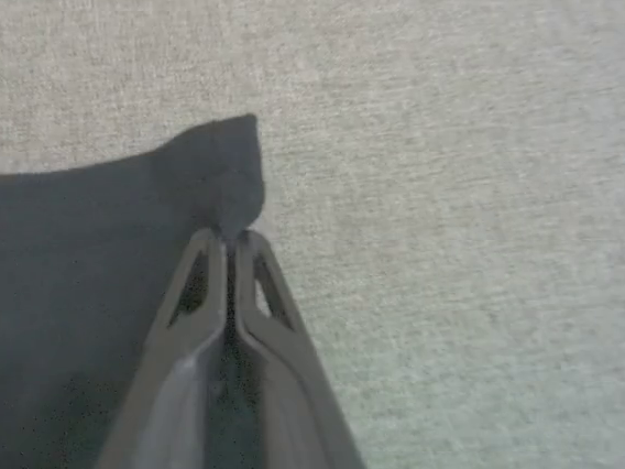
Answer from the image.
Can you tell how far pixel 592,183 is from the camera? Use inches.
5.8 inches
So is pixel 523,8 further from the camera than 2.7 inches, would you say? True or false?
true
How far from the camera would you say pixel 598,277 is? Use inches.
5.5 inches
How far is pixel 499,275 from where the picture was taken? Use inches.
5.4 inches
what depth is pixel 452,265 at
Use inches.
5.3 inches
Based on this photo, what's the distance between pixel 523,8 and pixel 499,275? Use inches.
3.2 inches
how far pixel 34,342 from pixel 452,265
Use inches.
3.8 inches
